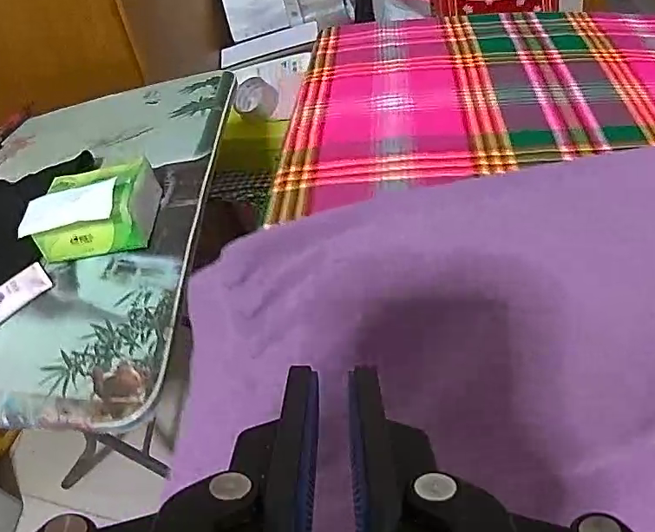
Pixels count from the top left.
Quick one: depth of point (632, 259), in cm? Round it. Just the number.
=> 26
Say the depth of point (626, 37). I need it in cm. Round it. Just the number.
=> 45
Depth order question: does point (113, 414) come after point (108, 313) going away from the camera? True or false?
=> false
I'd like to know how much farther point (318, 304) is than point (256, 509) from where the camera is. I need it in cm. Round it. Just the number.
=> 20
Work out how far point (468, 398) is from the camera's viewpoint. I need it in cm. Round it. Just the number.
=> 23
